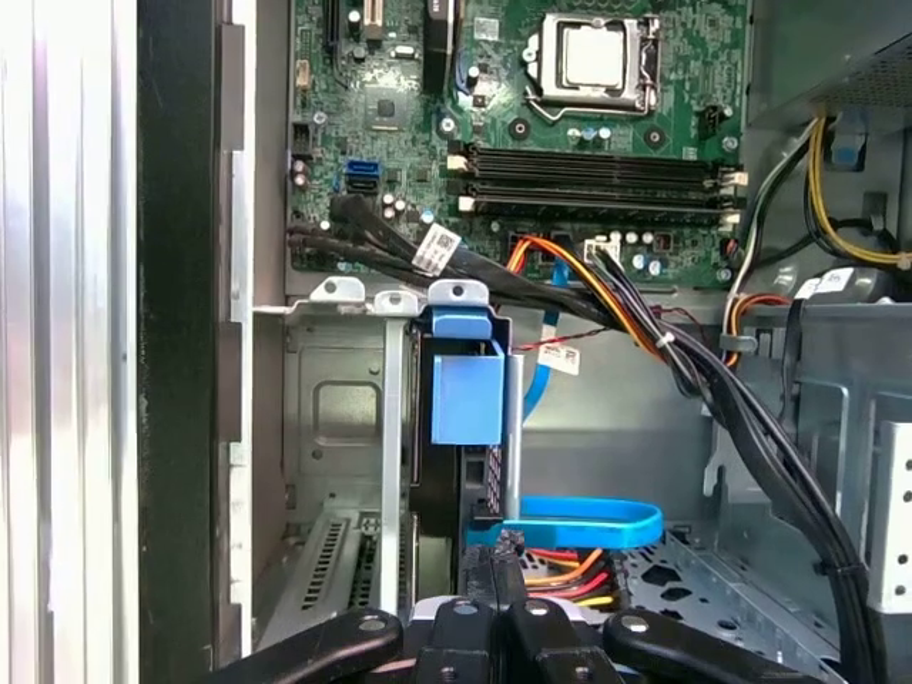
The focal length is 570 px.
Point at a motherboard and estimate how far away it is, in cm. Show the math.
Position in the image: (577, 121)
Edges: (291, 140), (740, 144)
Span in pixels = sqrt((740 - 291)^2 + (144 - 140)^2) = 449 px
Real span: about 24.2 cm
Depth = focal length * real span / span in pixels = 570 * 24.2 / 449 = 30.7 cm
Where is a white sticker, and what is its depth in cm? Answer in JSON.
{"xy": [438, 248], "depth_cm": 22.9}
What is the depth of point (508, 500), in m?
0.18
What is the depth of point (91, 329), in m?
0.14
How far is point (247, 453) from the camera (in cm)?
15.1
